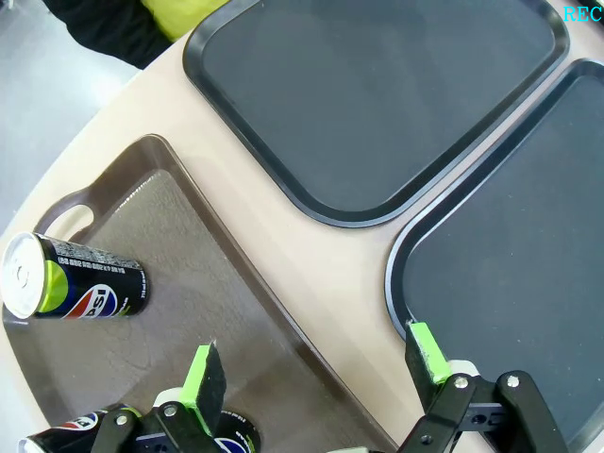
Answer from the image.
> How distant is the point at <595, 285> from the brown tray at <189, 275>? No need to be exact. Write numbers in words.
Thirty-four centimetres.
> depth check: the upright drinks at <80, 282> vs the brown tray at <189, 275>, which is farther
The brown tray.
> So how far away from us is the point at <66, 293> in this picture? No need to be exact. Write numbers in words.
Sixteen centimetres.
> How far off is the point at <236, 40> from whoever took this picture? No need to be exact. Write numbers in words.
Twenty-eight centimetres.
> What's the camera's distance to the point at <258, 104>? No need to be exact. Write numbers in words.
Twenty-seven centimetres.
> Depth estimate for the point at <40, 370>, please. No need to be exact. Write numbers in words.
Twenty-seven centimetres.
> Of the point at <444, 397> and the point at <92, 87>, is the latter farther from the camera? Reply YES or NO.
YES.
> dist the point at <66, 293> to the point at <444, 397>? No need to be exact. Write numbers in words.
Twenty centimetres.
